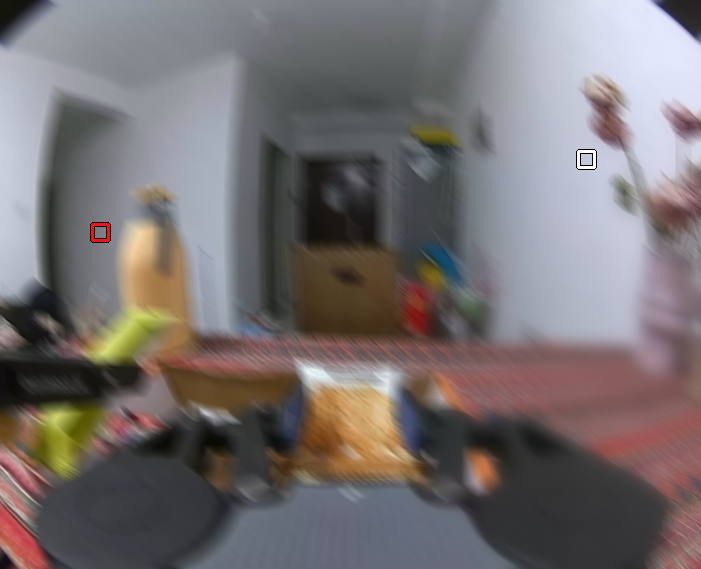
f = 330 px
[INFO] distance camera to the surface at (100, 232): 261.7 cm
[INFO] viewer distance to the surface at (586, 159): 80.6 cm
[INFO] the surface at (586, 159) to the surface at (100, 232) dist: 393.7 cm
